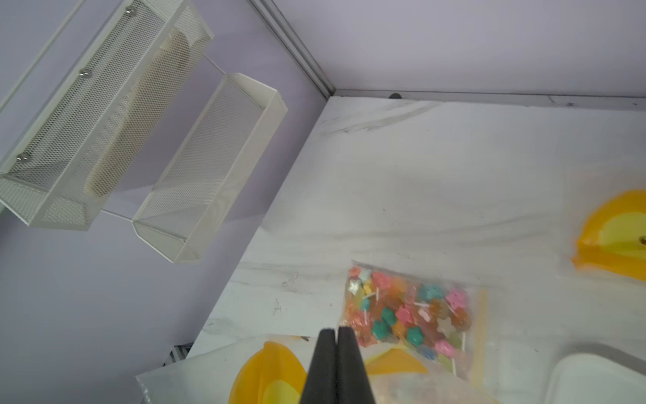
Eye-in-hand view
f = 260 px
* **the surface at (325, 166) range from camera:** 58 centimeters
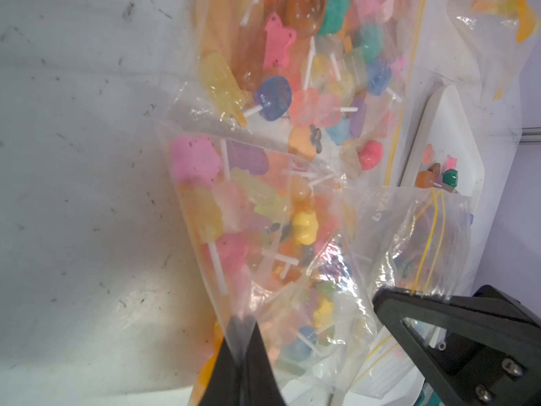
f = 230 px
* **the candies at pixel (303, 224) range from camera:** 15 centimeters
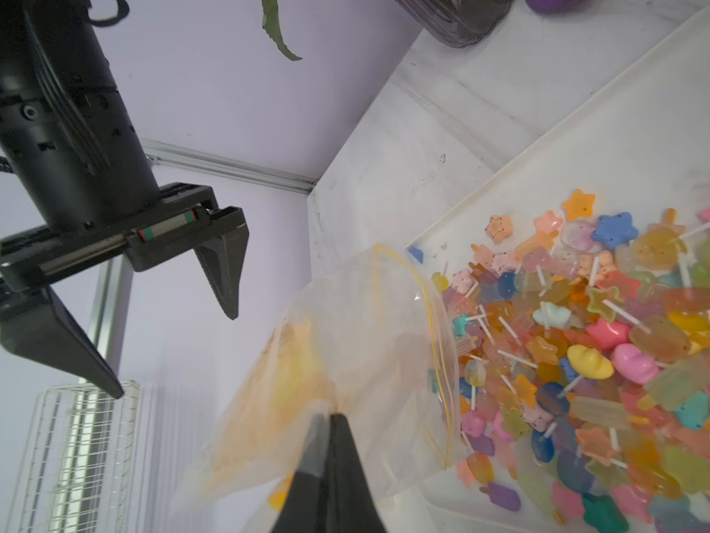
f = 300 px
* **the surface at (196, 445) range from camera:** 50 centimeters
